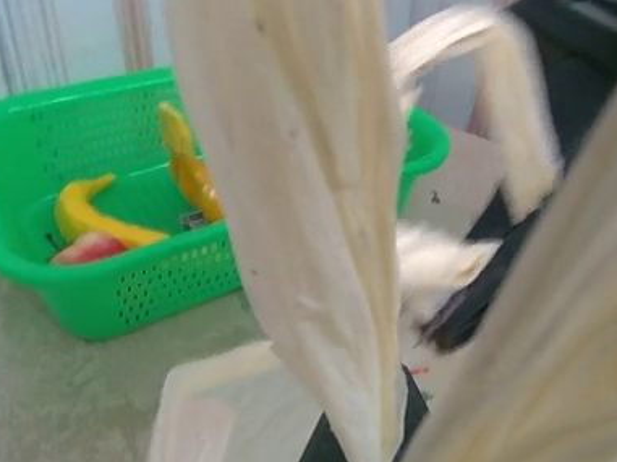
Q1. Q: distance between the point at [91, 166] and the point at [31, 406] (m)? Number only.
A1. 0.26

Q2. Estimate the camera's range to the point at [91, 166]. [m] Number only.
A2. 0.62

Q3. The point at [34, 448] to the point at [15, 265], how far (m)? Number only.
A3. 0.11

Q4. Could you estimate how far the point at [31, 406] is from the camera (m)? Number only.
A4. 0.44

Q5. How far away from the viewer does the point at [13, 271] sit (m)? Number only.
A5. 0.40

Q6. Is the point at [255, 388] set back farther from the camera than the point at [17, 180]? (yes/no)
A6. no

